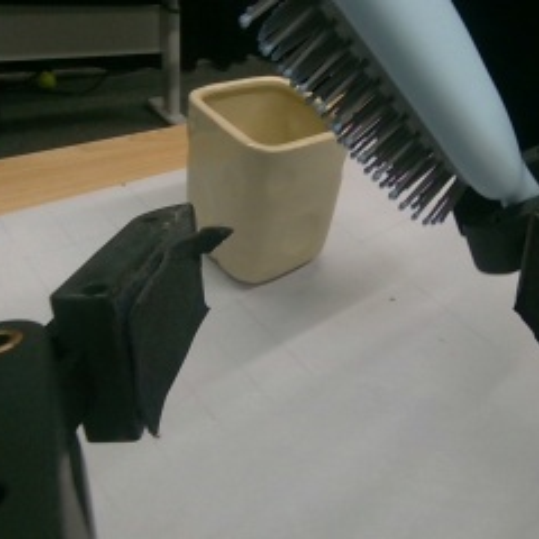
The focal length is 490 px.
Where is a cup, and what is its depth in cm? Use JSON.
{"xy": [268, 189], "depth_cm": 27.4}
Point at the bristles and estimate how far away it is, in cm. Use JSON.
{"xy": [367, 106], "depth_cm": 14.3}
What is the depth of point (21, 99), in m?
1.682
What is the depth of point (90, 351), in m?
0.074
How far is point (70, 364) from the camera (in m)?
0.071
